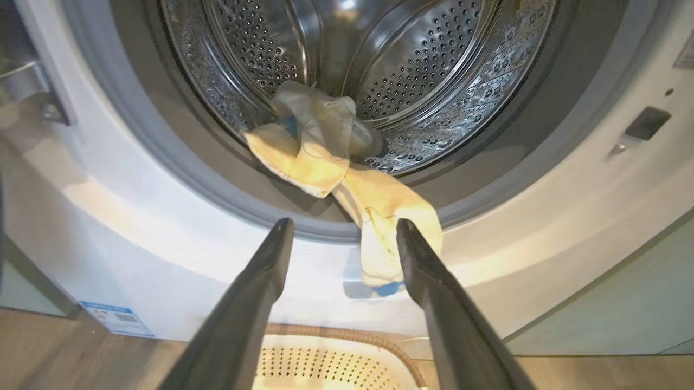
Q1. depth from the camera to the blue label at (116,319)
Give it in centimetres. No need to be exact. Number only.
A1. 37

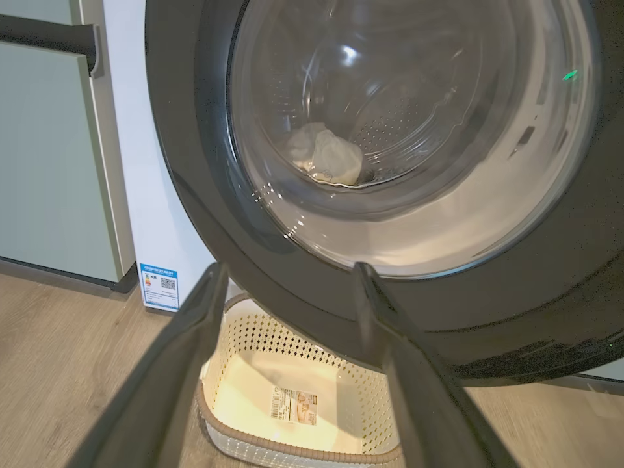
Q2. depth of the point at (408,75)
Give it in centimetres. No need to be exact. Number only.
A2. 35

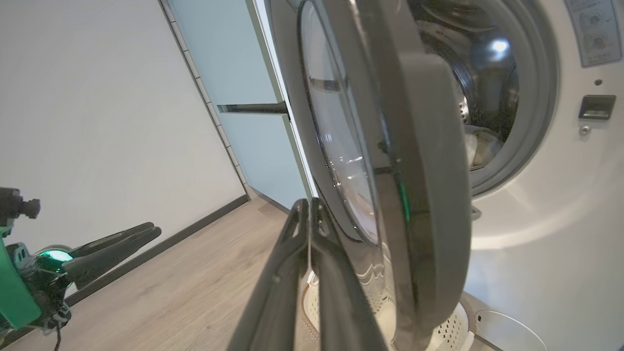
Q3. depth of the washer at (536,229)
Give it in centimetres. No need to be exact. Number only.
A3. 28

